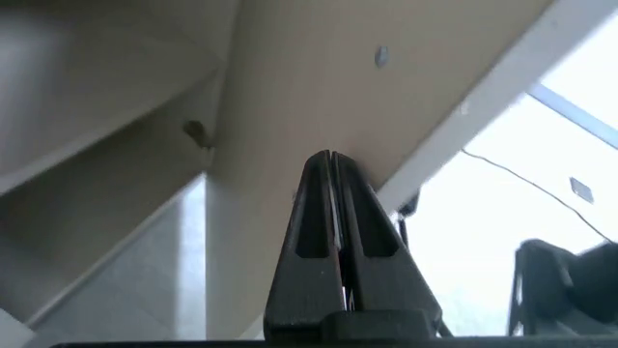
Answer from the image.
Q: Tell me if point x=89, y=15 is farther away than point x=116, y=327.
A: No
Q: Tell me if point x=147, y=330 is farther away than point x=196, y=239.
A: No
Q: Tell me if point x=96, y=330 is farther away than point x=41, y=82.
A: Yes
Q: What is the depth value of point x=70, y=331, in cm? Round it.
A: 55 cm
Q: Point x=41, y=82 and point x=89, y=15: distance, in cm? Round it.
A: 15 cm
